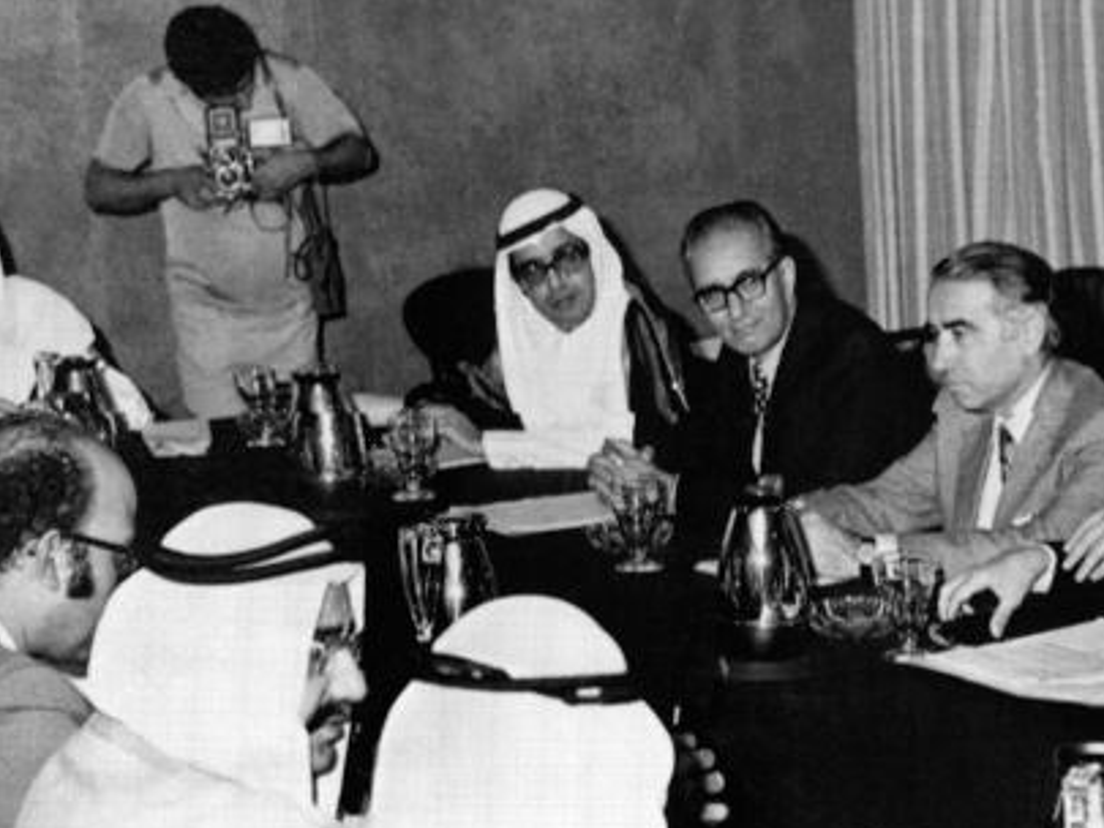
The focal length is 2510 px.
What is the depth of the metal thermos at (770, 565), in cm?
363.1
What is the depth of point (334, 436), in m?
4.969
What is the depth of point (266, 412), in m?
5.535
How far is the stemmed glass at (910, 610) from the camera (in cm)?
360.0
